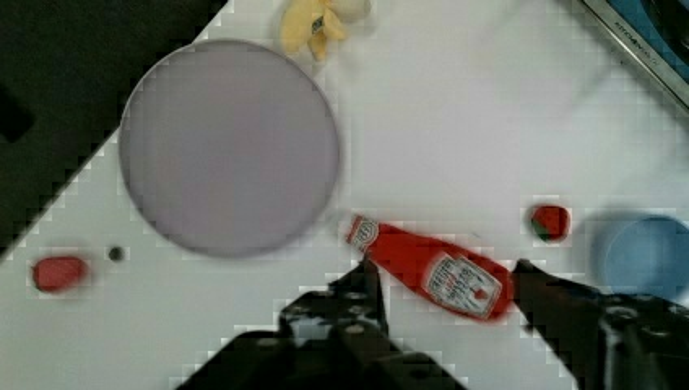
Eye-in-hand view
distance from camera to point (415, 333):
59.1 cm.
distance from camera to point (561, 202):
59.9 cm.
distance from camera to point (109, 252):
56.6 cm.
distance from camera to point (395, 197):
58.7 cm.
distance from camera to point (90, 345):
56.6 cm.
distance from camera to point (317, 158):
57.7 cm.
